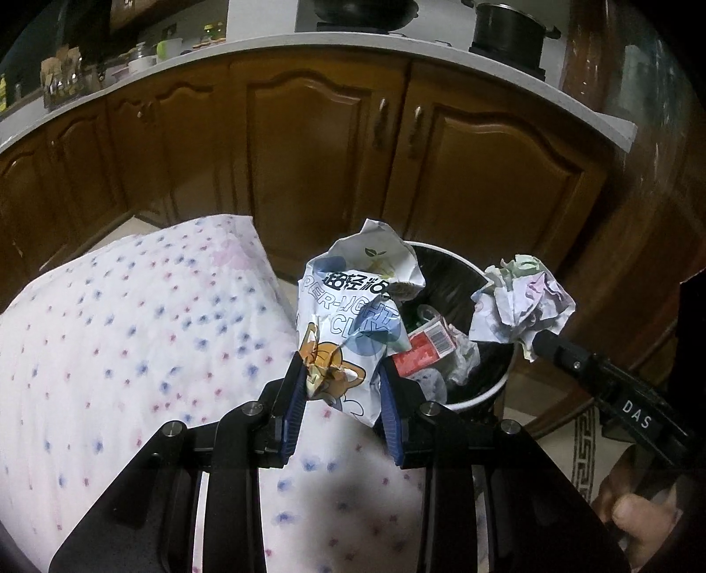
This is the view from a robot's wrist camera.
**Question:** Quick one: the spot at (241, 413) or the spot at (476, 206), which is farther out from the camera?
**Answer:** spot at (476, 206)

**Question:** closest to cam between the spot at (238, 243) and the spot at (413, 477)?
**Answer:** spot at (413, 477)

**Question:** How much deeper does the spot at (220, 115) sit in the image than the spot at (371, 435)? Answer in centimetres. Leave out the unit.
**Answer:** 41.1

**Question:** What's the z-distance of the spot at (384, 444) from the camera? Answer in centimetres. Leave out the unit.
**Answer:** 18.3

**Question:** I need the actual distance from the spot at (371, 435) to the spot at (413, 477), not the on-screen one. Answer in centimetres. Leave out the unit.
**Answer:** 4.9

**Question:** What is the Euclidean distance between the spot at (241, 413) and the spot at (238, 243)? Answer in centimetres. Leave out the unit.
**Answer:** 29.4

**Question:** Tell me how far it is between the spot at (220, 115) and the spot at (476, 206). Answer in centimetres. Leave out the unit.
**Answer:** 70.4

